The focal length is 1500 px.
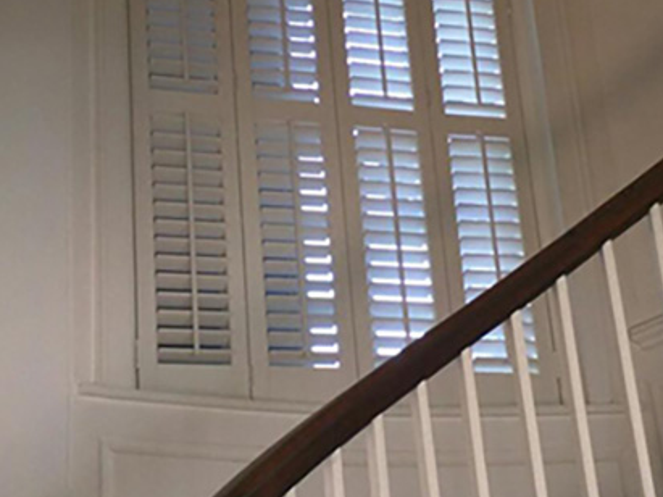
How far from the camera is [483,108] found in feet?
14.9

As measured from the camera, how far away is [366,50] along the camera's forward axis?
4.48 metres

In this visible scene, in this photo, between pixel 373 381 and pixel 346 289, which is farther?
pixel 346 289

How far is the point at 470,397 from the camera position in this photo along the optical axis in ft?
8.70

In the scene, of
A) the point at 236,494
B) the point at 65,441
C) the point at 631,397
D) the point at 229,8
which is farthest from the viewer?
the point at 229,8

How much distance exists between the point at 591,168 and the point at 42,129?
1644 millimetres

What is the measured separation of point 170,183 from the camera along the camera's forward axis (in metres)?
4.09

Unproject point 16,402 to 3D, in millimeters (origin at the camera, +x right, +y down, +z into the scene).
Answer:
(-763, 373, 3655)

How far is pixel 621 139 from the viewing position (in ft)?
14.9

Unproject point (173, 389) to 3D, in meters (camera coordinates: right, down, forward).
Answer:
(-0.41, 0.37, 3.92)

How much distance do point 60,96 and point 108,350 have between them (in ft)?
2.28

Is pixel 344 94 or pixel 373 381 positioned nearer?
pixel 373 381

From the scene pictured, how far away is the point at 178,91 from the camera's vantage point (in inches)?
165

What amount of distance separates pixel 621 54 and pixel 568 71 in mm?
187

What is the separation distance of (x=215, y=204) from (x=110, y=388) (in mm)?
635

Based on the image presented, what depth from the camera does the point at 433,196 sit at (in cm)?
439

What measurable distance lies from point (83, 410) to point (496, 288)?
1370 millimetres

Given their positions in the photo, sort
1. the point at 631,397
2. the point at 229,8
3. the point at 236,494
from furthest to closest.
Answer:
the point at 229,8, the point at 631,397, the point at 236,494

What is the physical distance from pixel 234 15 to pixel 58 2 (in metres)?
0.54

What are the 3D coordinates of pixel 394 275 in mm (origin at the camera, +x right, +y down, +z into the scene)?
(179, 75, 4261)

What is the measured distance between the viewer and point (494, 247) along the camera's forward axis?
4397 millimetres

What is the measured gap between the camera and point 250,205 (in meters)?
4.16

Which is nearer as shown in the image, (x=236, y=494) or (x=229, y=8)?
(x=236, y=494)
